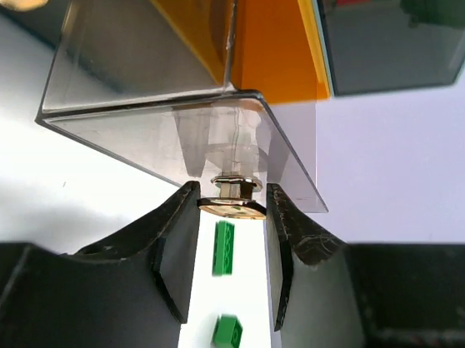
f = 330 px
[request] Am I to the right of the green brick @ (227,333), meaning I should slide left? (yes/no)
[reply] Yes.
